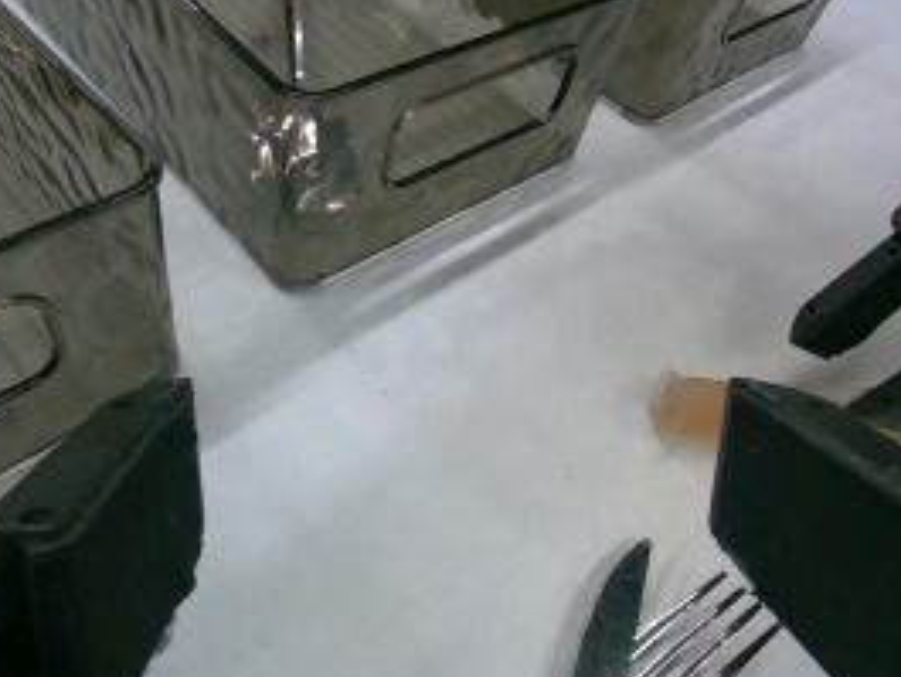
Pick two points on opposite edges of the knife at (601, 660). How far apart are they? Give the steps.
Real span ≈ 1.4 cm
Edge pixels: (575, 654), (628, 667)
Span in pixels = sqrt((628 - 575)^2 + (667 - 654)^2) = 55 px
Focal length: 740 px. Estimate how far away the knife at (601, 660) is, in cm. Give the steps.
Depth = focal length * real span / span in pixels = 740 * 1.4 / 55 = 18.8 cm
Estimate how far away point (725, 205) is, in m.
0.310
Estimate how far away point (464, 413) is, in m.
0.230
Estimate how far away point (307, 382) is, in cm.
22.8
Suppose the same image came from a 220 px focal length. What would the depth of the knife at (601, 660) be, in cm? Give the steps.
Depth = focal length * real span / span in pixels = 220 * 1.4 / 55 = 5.6 cm
